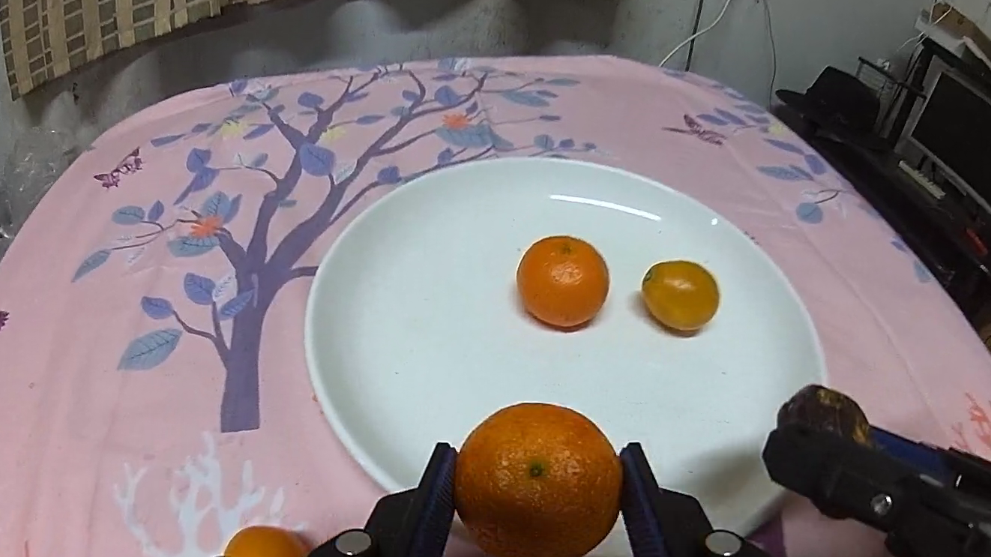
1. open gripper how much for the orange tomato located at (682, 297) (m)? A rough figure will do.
About 0.04 meters.
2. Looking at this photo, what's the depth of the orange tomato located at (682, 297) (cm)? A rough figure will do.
About 22 centimeters.
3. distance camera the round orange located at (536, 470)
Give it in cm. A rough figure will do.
About 10 centimeters.
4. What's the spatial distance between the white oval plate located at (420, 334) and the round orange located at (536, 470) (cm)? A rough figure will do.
About 13 centimeters.
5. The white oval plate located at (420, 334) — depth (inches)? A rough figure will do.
About 9 inches.
